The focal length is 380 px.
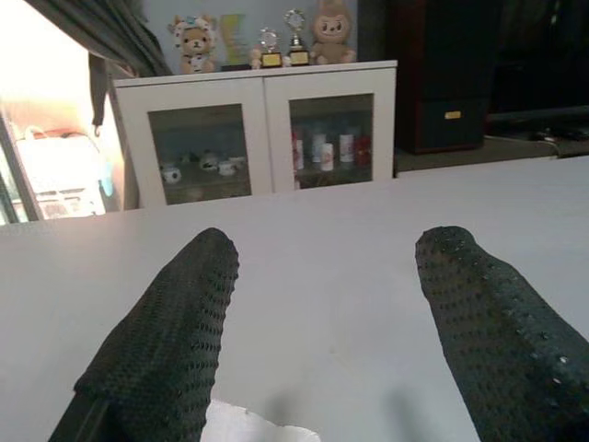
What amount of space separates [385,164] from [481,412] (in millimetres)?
1013

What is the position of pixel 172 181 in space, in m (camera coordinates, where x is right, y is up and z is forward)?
(-0.331, 0.099, 0.988)

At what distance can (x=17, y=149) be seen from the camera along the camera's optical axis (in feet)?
3.845

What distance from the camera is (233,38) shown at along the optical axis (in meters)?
1.069

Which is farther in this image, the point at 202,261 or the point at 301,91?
the point at 301,91

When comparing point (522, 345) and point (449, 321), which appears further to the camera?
point (449, 321)

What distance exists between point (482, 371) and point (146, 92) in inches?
37.30

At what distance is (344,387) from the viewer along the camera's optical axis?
0.194m

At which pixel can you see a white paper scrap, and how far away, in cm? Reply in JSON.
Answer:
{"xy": [253, 425], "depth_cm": 15.9}

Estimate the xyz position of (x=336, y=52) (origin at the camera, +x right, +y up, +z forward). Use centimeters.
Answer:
(12.2, 50.6, 112.6)

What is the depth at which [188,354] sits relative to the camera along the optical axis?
2.55 inches

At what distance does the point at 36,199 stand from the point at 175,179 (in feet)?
2.041

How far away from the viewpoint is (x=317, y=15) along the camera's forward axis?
1.100 metres

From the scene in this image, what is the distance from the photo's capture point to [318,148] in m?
1.029

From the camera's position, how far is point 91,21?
0.997 metres

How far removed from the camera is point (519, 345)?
0.061 metres

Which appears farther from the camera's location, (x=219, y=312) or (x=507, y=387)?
(x=219, y=312)
